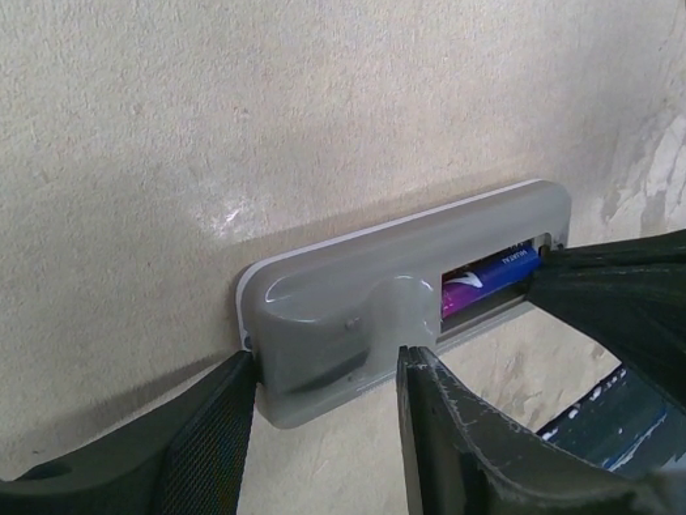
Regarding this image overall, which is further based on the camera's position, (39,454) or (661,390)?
(661,390)

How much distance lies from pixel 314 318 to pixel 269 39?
7.1cm

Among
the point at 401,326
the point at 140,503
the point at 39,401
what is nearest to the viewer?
the point at 140,503

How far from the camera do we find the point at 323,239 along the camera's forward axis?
0.544ft

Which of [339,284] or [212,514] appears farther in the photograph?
[339,284]

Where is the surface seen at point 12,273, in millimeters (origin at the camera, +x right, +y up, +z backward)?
(-70, -3, -121)

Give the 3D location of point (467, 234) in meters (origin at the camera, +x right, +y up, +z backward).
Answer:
(0.038, 0.007, -0.171)

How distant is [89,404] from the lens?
13.8 centimetres

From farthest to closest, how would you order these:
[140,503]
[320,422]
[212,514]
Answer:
[320,422], [212,514], [140,503]

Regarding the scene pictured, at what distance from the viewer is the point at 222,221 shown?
0.478ft

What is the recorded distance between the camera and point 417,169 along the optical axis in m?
0.18

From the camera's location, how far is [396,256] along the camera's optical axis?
158 mm

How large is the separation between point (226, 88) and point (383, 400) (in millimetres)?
120

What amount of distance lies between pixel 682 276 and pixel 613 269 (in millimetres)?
21

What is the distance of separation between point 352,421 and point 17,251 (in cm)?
11.9

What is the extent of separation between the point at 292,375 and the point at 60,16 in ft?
0.32

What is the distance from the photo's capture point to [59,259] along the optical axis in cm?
12.5

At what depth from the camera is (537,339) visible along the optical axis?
0.25 metres

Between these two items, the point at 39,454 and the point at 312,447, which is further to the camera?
the point at 312,447

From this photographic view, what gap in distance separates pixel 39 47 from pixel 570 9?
0.578 ft

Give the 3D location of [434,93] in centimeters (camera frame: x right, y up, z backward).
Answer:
(2.9, 5.1, -17.5)

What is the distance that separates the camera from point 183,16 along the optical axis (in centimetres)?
12.7

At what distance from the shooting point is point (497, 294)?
0.629 ft
